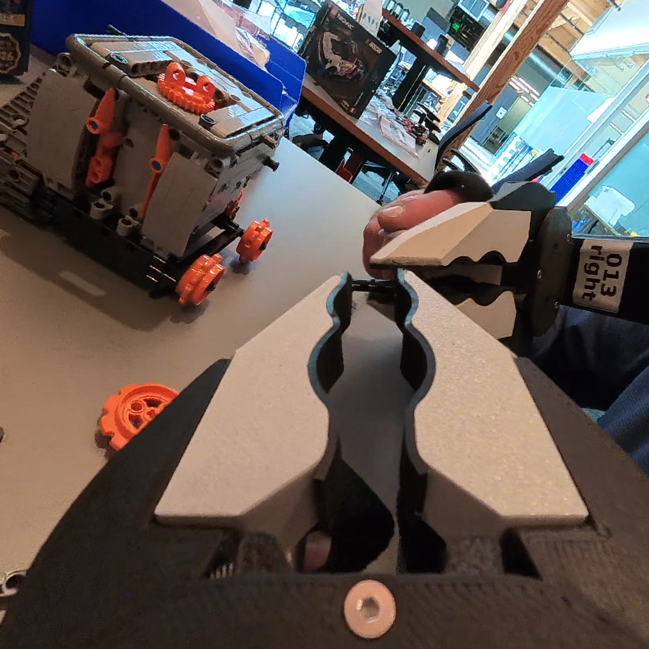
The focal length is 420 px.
The z-distance from the camera to the orange gear wheel at (135, 414) is 21 cm.
In this image, the depth of point (422, 376) is roughly 10 cm.
The Euclidean distance from point (435, 206) to the orange gear wheel at (135, 414) measures 17 cm.
